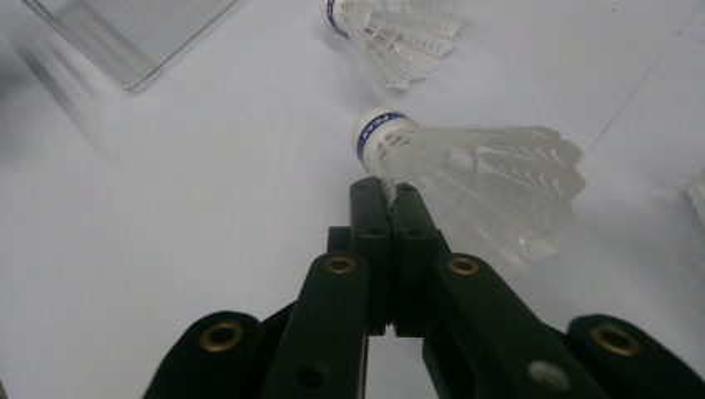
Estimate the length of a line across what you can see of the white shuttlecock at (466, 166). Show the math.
Real size ≈ 8.8 cm
Opposite edges: (368, 112), (569, 224)
Size in the image = √((569 - 368)² + (224 - 112)²) = 230 px
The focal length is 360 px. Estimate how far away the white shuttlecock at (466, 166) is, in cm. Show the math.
Distance from the camera = focal length · real size / size in the image = 360 · 8.8 / 230 = 13.8 cm
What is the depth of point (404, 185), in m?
0.112
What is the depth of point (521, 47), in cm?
19.2
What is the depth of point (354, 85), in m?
0.205
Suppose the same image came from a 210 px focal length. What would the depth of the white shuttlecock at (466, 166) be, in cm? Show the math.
Distance from the camera = focal length · real size / size in the image = 210 · 8.8 / 230 = 8.0 cm
